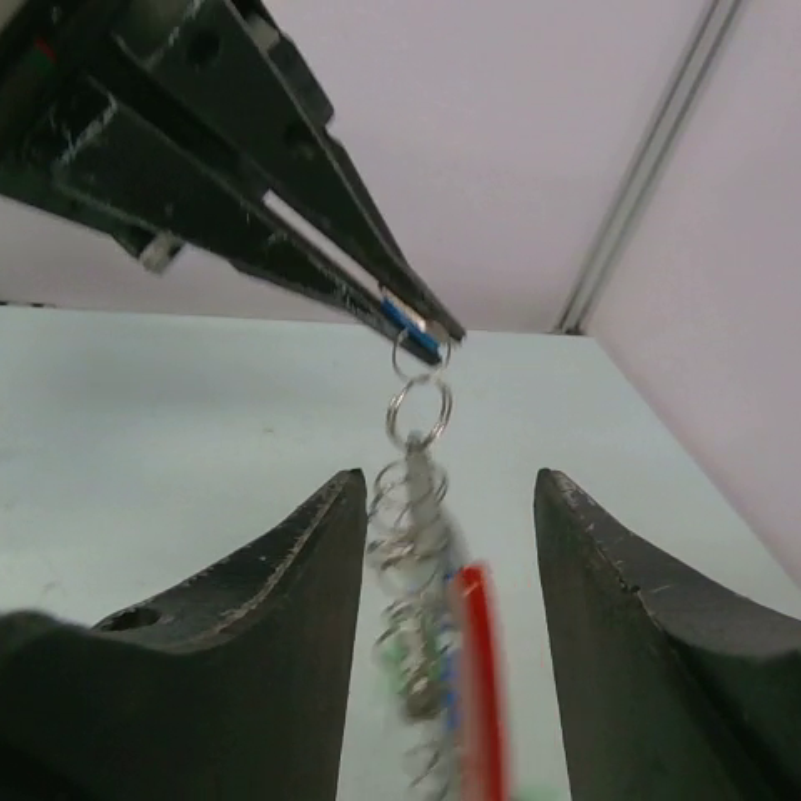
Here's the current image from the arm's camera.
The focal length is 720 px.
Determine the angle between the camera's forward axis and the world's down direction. ~54°
